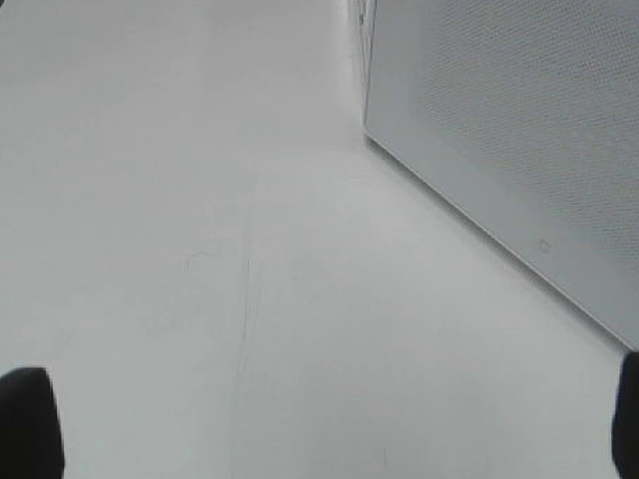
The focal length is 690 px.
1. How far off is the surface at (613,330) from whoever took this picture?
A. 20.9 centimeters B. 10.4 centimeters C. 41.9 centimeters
C.
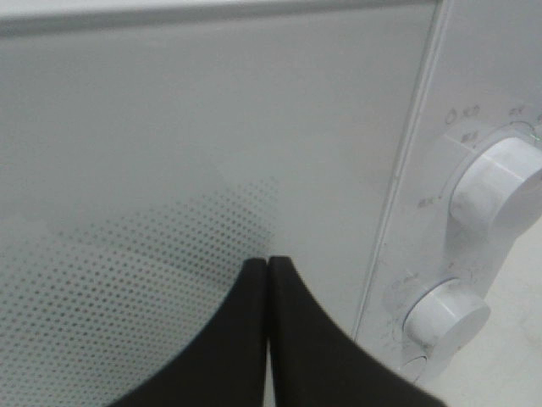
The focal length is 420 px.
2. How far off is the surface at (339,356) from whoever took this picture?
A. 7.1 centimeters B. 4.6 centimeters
A.
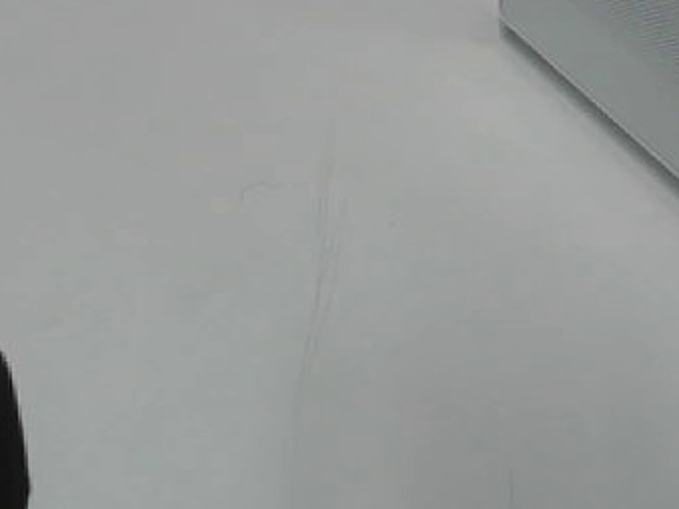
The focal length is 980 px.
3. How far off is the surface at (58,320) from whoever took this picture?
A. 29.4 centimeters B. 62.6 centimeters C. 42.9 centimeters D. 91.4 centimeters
C.
